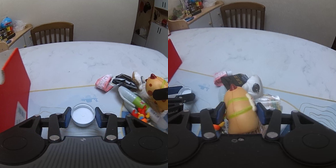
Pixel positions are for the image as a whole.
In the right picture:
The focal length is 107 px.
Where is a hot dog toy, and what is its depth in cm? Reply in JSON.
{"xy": [241, 109], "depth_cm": 12.4}
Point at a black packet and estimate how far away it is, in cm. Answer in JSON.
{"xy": [236, 80], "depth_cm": 22.9}
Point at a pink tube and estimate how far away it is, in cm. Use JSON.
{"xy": [219, 76], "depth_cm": 25.5}
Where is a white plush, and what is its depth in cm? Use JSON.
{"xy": [255, 87], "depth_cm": 21.5}
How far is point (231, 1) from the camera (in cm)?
89.4
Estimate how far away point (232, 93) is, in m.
0.141
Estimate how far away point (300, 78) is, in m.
0.264
